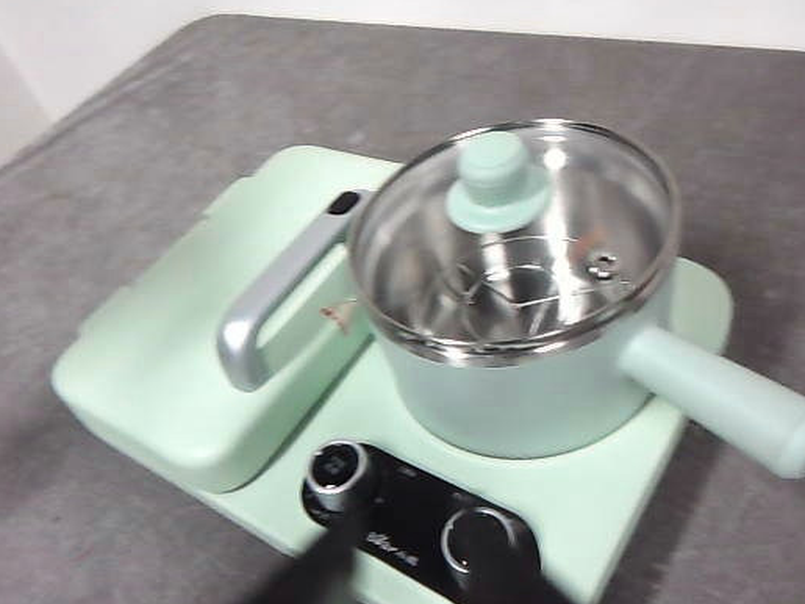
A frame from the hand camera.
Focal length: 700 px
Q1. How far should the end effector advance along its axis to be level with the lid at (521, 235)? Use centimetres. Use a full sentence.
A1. In the gripper's forward direction, the gap from the tips to the lid at (521, 235) measures 21.4 cm.

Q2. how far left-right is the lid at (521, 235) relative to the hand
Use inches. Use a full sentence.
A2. Relative to the jaws, the side-to-side position of the lid at (521, 235) is 2.0 in to the right.

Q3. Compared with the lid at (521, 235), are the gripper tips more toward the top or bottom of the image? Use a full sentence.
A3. The gripper tips are closer to the bottom edge than the lid at (521, 235).

